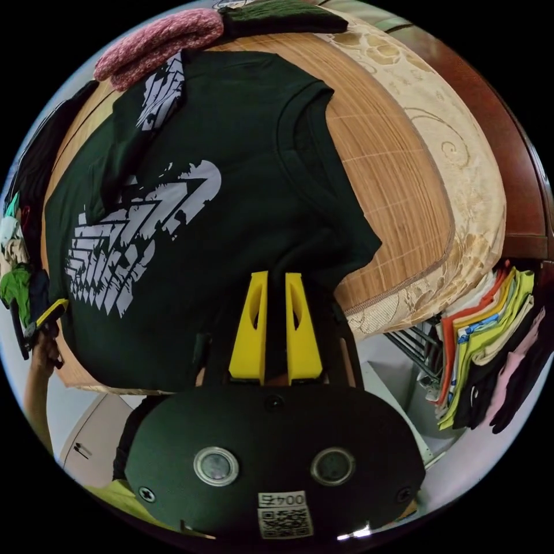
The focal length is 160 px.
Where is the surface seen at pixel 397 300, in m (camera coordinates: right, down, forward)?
(0.206, 0.034, 0.230)

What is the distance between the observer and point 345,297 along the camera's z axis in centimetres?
22.6

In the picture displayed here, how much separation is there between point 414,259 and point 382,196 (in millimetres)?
119

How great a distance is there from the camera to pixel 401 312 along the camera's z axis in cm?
23.8

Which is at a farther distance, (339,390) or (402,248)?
(402,248)

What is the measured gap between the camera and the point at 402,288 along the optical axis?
0.226 metres

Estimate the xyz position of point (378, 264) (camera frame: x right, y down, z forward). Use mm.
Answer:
(153, -25, 217)

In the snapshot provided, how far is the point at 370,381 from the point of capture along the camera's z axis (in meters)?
0.904

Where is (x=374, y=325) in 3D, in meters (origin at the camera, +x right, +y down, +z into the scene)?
(0.164, 0.077, 0.239)

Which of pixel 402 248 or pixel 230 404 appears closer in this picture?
pixel 230 404

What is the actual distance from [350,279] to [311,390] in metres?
0.199

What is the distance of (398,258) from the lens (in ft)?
0.705

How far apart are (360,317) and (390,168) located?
0.249 m

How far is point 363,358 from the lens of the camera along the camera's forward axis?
3.515 feet

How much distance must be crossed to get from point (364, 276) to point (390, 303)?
7.7 cm

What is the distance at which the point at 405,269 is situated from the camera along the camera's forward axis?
0.218 meters

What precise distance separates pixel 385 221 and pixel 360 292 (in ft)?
0.378

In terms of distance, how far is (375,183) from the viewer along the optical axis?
191 mm

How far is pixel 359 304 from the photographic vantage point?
22.9 cm

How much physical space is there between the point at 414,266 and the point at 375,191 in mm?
142
